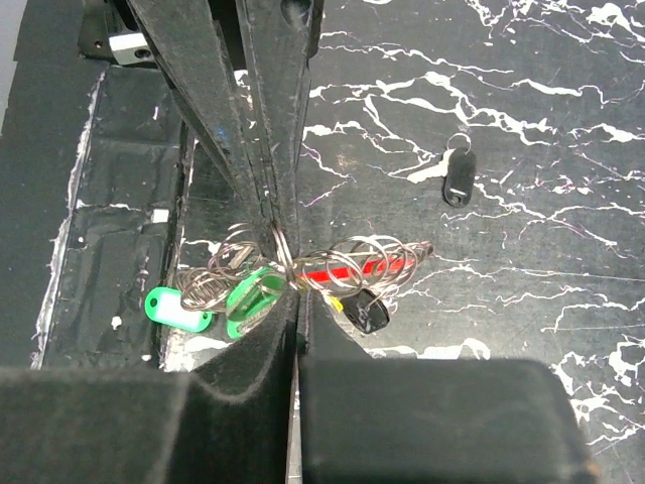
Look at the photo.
1. Which sits further from the lens, the surface at (284, 175) or the surface at (459, 169)? Return JSON.
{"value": "surface at (459, 169)"}
2. I'd like the distance from the camera to the surface at (313, 342). In metres, please. Return JSON.
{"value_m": 0.09}
3. i need the depth for the surface at (426, 136)
In metres, please. Return JSON.
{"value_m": 0.34}
4. The surface at (403, 326) closer than 0.13 meters to the lens? Return JSON.
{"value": false}
